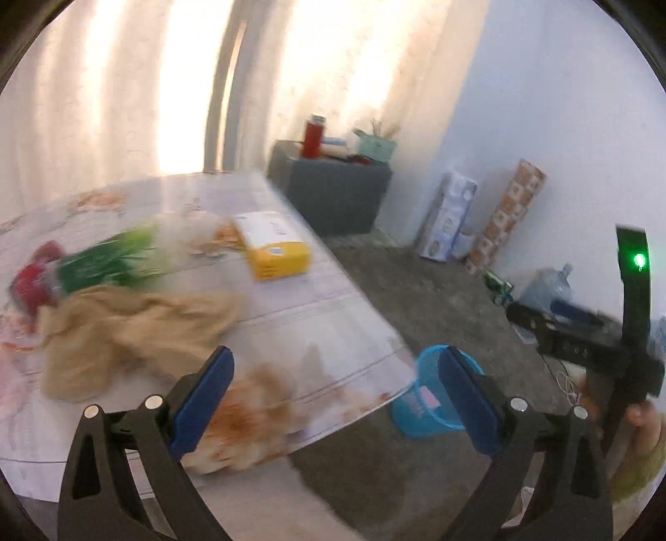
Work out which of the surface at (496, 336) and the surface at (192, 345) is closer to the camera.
the surface at (192, 345)
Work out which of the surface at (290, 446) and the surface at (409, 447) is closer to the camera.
the surface at (290, 446)
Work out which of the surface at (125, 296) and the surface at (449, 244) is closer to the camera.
the surface at (125, 296)
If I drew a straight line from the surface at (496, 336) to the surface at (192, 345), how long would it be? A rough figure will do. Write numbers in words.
one hundred thirty-two centimetres
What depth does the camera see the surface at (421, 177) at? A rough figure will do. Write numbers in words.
one hundred twenty-two centimetres
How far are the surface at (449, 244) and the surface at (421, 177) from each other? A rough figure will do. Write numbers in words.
forty-two centimetres
